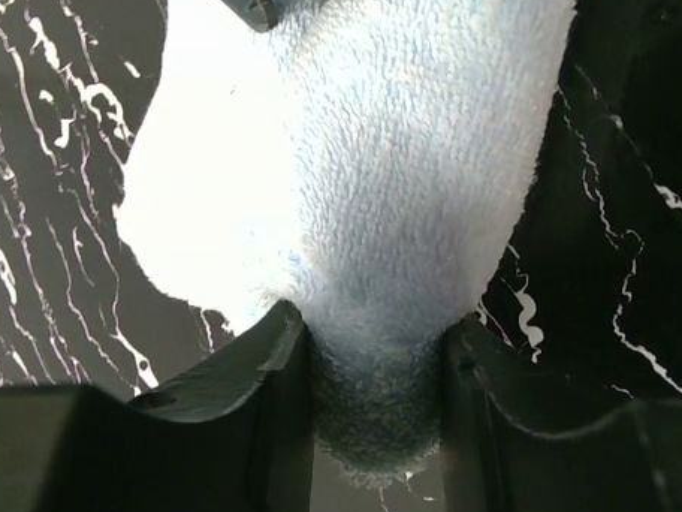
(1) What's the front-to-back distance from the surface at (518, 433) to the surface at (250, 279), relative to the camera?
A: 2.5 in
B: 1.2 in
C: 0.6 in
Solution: A
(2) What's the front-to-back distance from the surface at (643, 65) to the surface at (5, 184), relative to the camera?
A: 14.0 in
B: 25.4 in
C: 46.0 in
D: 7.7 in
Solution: D
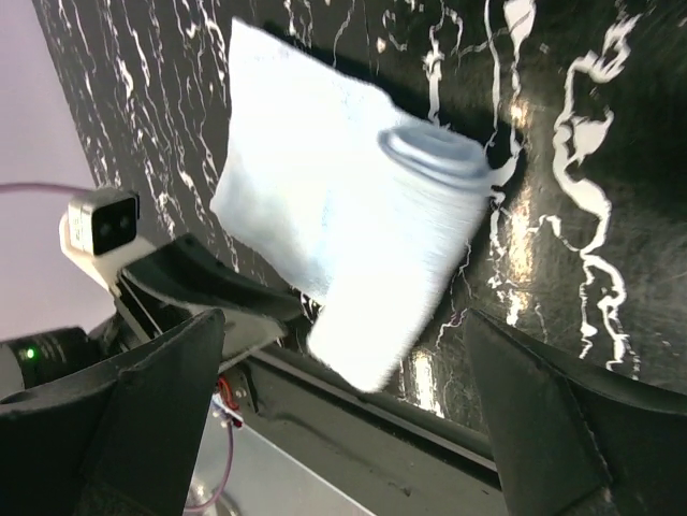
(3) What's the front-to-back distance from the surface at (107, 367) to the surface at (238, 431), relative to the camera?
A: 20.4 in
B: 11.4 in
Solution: A
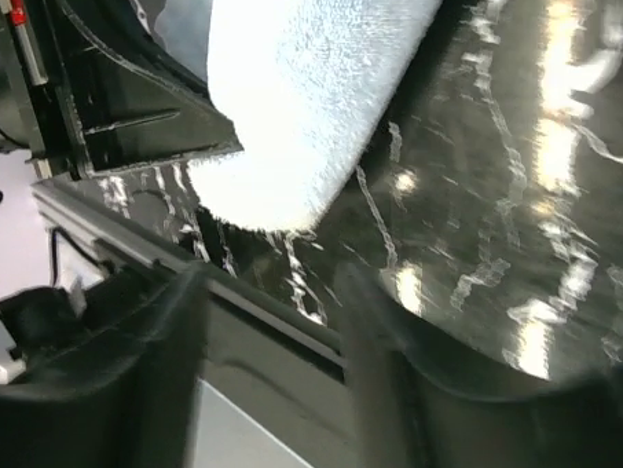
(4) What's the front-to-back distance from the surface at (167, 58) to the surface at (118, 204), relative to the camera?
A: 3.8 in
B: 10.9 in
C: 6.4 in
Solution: B
